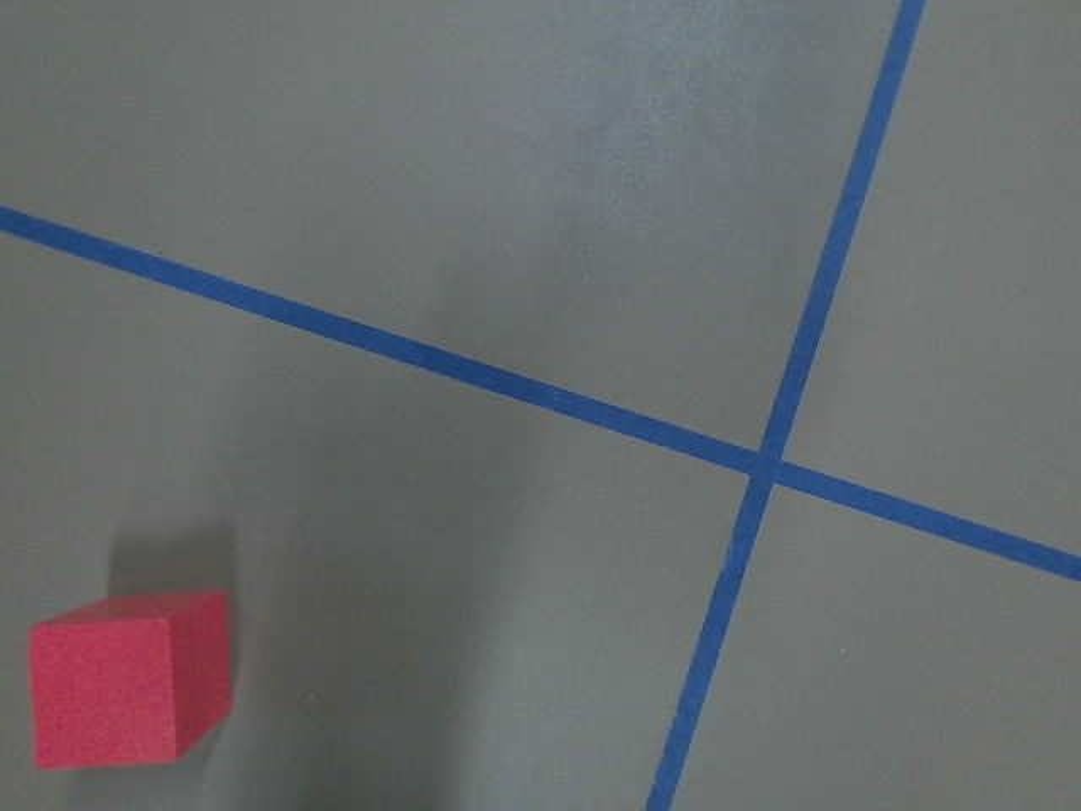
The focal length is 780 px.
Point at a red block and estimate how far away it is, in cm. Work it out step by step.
Position in the image: (129, 671)
Edges: (31, 685), (228, 674)
Size in the image = √((228 - 31)² + (685 - 674)²) = 197 px
Real size ≈ 7.0 cm
Distance from the camera = focal length · real size / size in the image = 780 · 7.0 / 197 = 27.7 cm
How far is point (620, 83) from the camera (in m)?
0.337
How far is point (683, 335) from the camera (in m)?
0.334
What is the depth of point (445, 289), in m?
0.334
